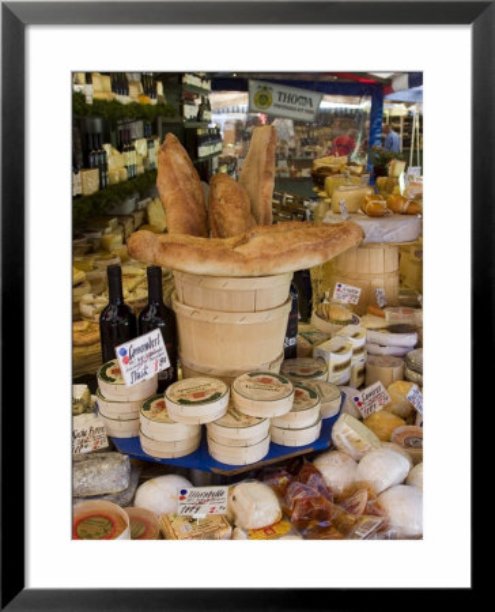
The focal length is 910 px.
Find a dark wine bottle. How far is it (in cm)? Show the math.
Position in the image: (162, 323)
Opposite edges: (150, 265), (170, 384)
Apparent span = √((170 − 150)² + (384 − 265)²) = 121 px
Actual span ≈ 24.1 cm
Distance = focal length × actual span / apparent span = 910 × 24.1 / 121 = 181.2 cm
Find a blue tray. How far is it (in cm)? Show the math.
Position in the image: (231, 469)
Opposite edges: (120, 450), (329, 442)
Apparent span = √((329 − 120)² + (450 − 442)²) = 209 px
Actual span ≈ 39.0 cm
Distance = focal length × actual span / apparent span = 910 × 39.0 / 209 = 169.8 cm
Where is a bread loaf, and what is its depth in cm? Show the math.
Position in the image: (248, 249)
Opposite edges: (131, 255), (362, 238)
Apparent span = √((362 − 131)² + (255 − 238)²) = 232 px
Actual span ≈ 41.7 cm
Distance = focal length × actual span / apparent span = 910 × 41.7 / 232 = 163.6 cm
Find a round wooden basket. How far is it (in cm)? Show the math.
Position in the image: (233, 291)
Opposite edges: (176, 291), (287, 293)
Apparent span = √((287 − 176)² + (293 − 291)²) = 111 px
Actual span ≈ 20.8 cm
Distance = focal length × actual span / apparent span = 910 × 20.8 / 111 = 170.5 cm
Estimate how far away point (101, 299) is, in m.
1.807
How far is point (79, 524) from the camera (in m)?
1.453
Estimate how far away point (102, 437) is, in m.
1.693
